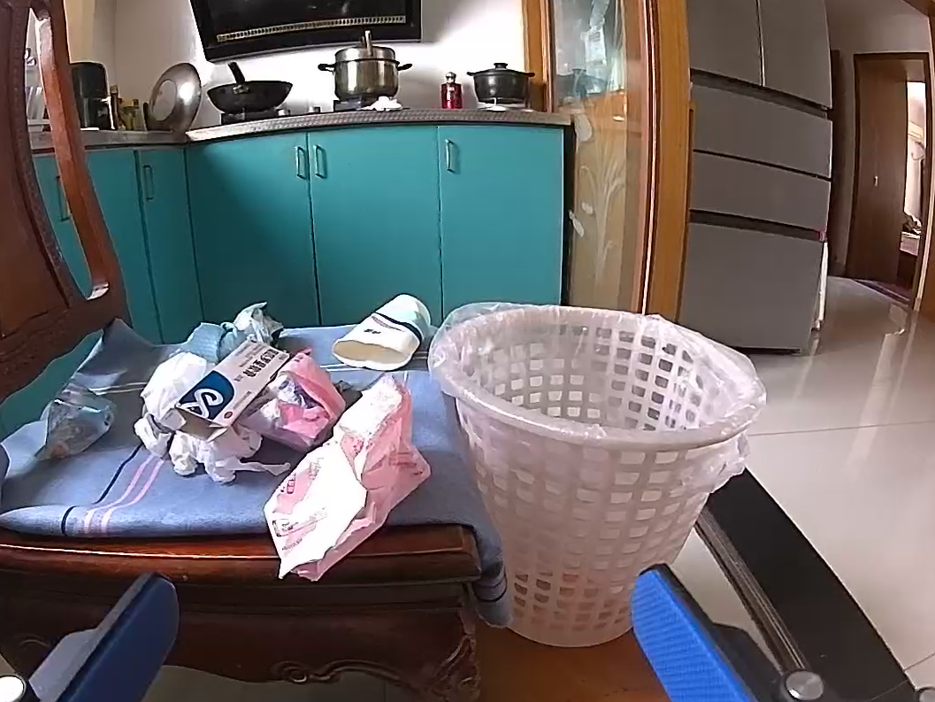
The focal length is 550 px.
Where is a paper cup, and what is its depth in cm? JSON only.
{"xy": [386, 335], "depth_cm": 52.7}
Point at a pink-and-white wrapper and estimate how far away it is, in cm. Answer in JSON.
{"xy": [350, 477], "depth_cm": 25.6}
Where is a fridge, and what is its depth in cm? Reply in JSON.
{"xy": [757, 136], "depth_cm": 136.4}
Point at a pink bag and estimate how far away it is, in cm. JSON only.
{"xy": [302, 402], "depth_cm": 37.7}
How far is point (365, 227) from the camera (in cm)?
169.5
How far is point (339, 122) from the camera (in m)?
1.525
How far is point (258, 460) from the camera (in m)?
0.381
